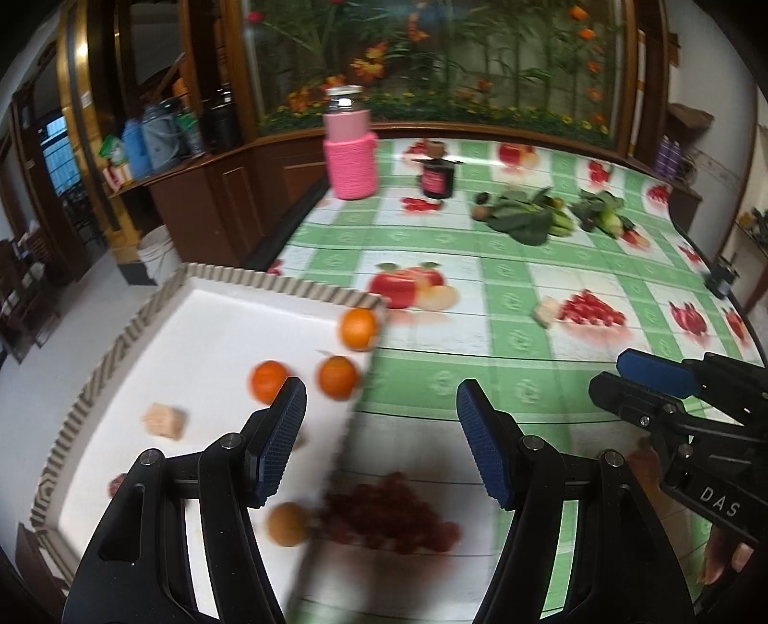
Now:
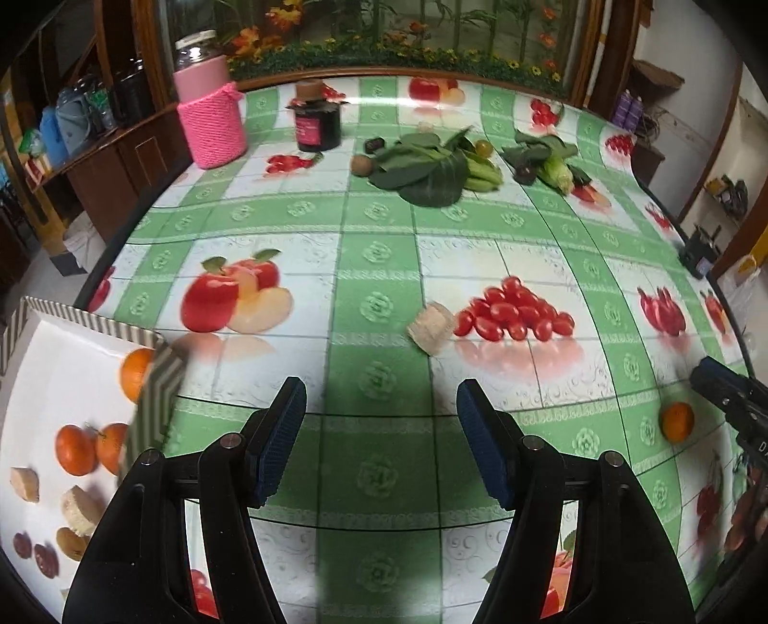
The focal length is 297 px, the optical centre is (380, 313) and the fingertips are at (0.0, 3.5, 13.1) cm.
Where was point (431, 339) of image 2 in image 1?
[546, 320]
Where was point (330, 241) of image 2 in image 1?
[473, 261]
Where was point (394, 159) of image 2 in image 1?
[502, 210]
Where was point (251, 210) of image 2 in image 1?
[406, 235]
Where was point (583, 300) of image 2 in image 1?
[631, 306]
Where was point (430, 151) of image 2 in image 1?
[526, 206]
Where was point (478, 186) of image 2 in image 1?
[558, 231]
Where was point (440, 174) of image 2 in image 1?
[535, 223]
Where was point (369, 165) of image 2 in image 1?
[487, 213]
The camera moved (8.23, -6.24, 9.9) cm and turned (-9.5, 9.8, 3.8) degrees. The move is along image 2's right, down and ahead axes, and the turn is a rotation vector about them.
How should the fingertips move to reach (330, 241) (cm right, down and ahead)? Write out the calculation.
Match in image 1: (473, 261)
Lens distortion: too large to triangulate
Estimated depth ≈ 22.2 cm
Right of the camera ≈ -3.9 cm
Down from the camera ≈ -5.6 cm
From the fingertips = (right, down, depth) − fingertips = (-3.9, -5.6, 22.2) − (0.0, 3.5, 13.1) = (-3.9, -9.1, 9.1) cm
Between the fingers? no
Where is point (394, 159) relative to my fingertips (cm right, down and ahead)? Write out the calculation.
Match in image 1: (502, 210)
Lens distortion: too large to triangulate
Estimated depth ≈ 26.6 cm
Right of the camera ≈ 1.4 cm
Down from the camera ≈ -15.3 cm
From the fingertips = (right, down, depth) − fingertips = (1.4, -15.3, 26.6) − (0.0, 3.5, 13.1) = (1.4, -18.8, 13.5) cm
Between the fingers? no
